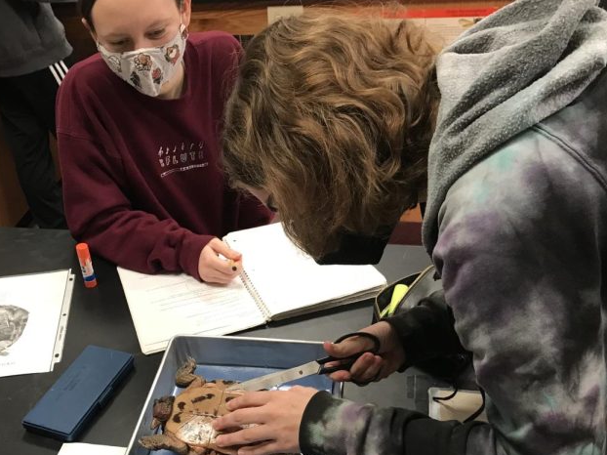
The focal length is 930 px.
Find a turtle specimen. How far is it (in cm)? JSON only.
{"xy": [198, 430], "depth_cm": 124.4}
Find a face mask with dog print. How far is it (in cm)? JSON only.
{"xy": [147, 63], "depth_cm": 163.7}
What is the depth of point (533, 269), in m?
0.96
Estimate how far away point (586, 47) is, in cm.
97.8
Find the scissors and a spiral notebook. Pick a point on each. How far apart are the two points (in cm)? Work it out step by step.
Scissors: at (311, 365), depth ≈ 132.8 cm
Spiral notebook: at (246, 295), depth ≈ 155.3 cm
Difference in the image plane ≈ 13.7 cm
Depth difference = 155.3 − 132.8 = 22.5 cm
Total distance = √(difference in the image plane² + depth difference²) = √(13.7² + 22.5²) = 26.3 cm
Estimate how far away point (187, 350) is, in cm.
140.4
